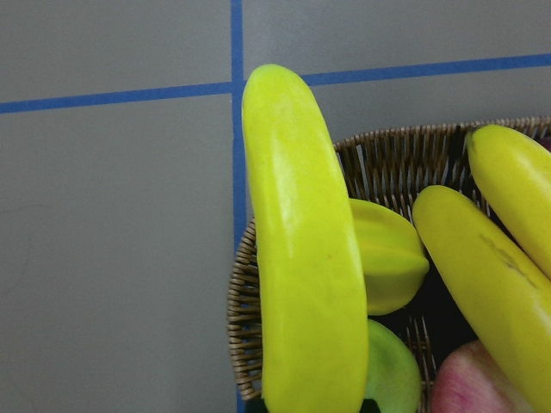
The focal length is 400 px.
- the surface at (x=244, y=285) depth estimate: 0.25m.
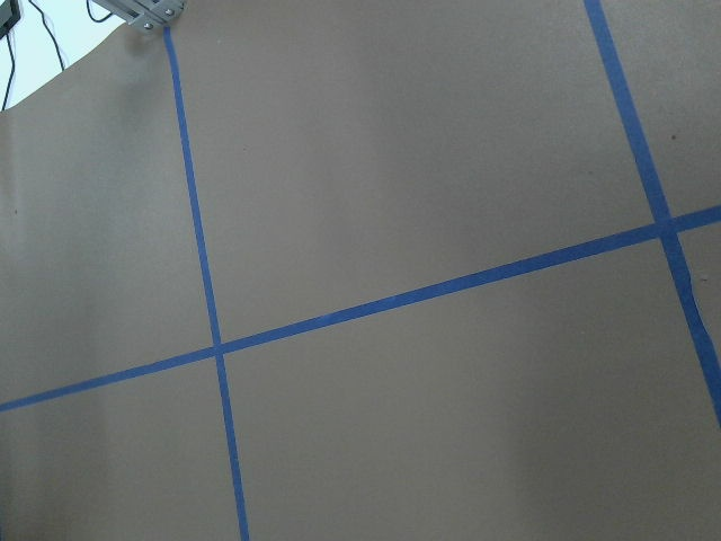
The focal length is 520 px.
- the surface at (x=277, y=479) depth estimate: 0.46m.
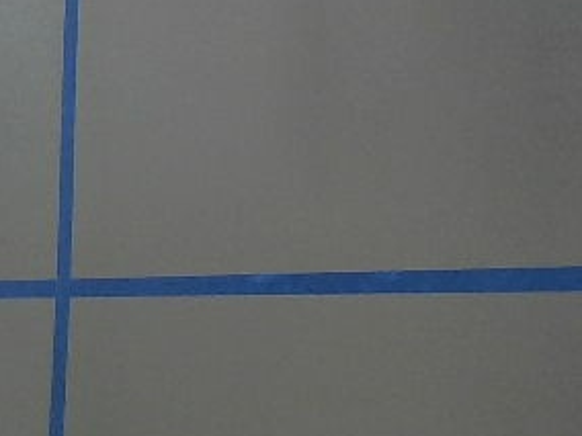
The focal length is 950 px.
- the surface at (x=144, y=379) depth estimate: 0.48m.
